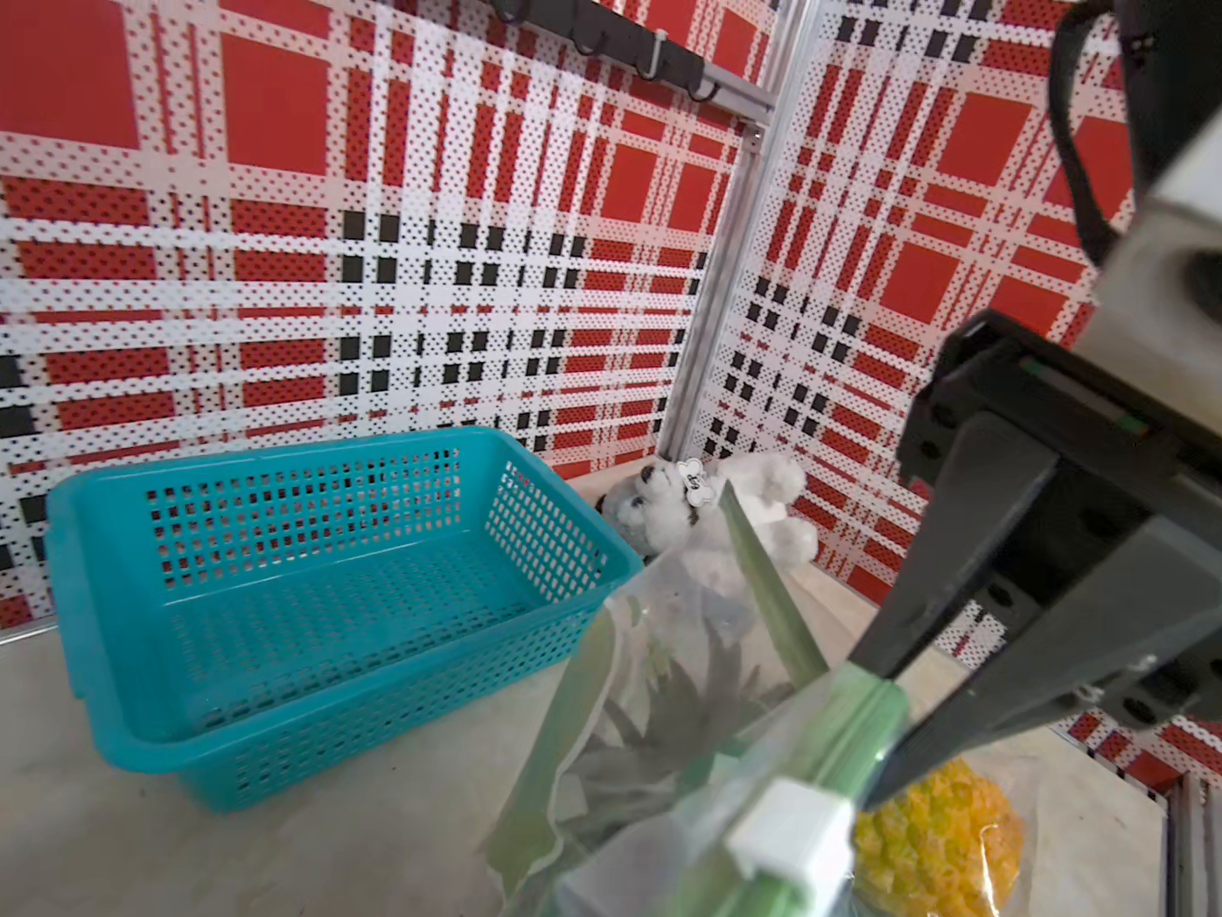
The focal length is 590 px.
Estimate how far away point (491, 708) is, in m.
0.474
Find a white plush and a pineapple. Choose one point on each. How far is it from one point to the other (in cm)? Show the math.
White plush: at (647, 508), depth ~ 64.0 cm
Pineapple: at (939, 847), depth ~ 36.6 cm
Offset across the image ~ 26.7 cm
Depth offset = 64.0 - 36.6 = 27.4 cm
Total distance = sqrt(offset across the image**2 + depth offset**2) = sqrt(26.7**2 + 27.4**2) = 38.3 cm
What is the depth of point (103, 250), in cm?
38.3
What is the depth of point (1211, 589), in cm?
11.2
